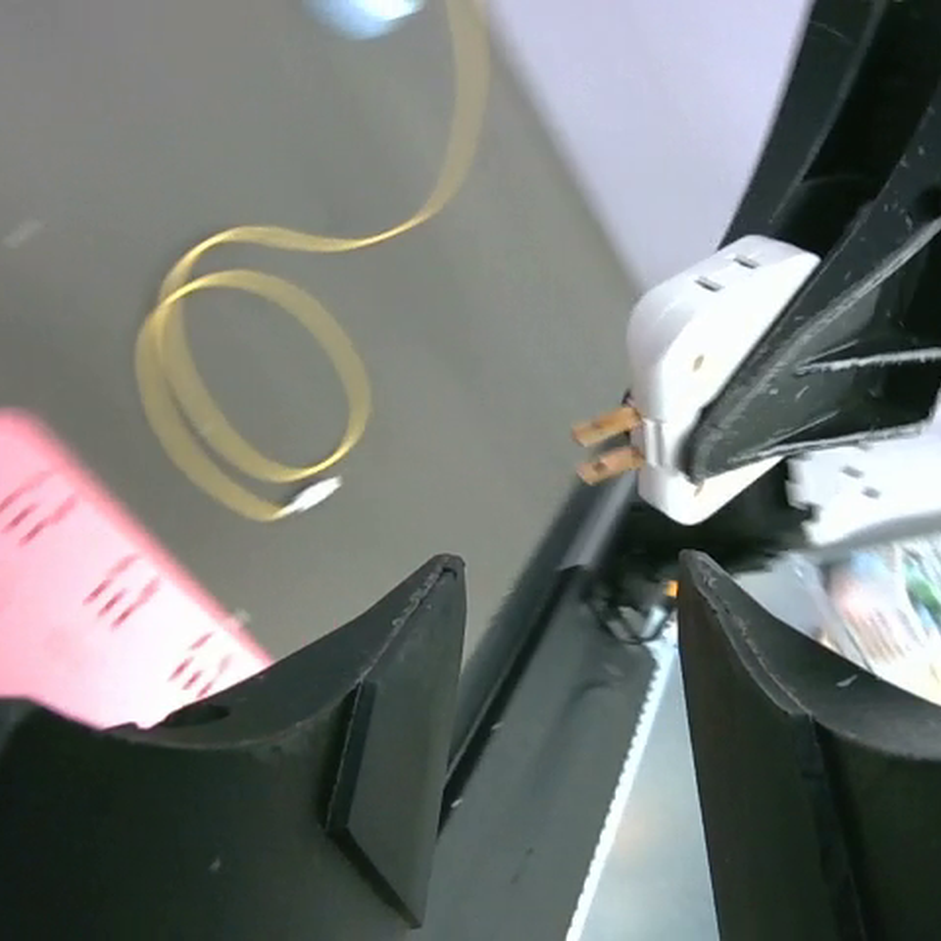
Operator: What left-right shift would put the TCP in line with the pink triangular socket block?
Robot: The sideways correction needed to align the end effector with the pink triangular socket block is 6.8 inches to the left.
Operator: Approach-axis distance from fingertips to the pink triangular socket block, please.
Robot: Along where the gripper points, the separation between its tips and the pink triangular socket block is 1.9 inches.
